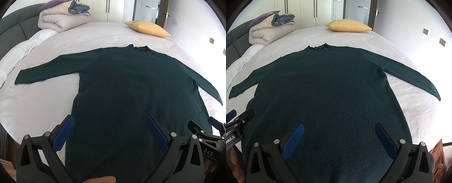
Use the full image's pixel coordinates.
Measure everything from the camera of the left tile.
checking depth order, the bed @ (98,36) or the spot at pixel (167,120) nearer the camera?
spot at pixel (167,120)
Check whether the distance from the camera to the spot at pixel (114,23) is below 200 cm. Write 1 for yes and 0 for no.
1
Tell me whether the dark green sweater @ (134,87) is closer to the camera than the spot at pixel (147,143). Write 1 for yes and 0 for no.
0
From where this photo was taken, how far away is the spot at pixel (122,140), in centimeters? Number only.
16.1
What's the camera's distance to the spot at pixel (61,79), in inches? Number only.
11.5
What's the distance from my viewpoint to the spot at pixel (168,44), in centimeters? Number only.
60.9
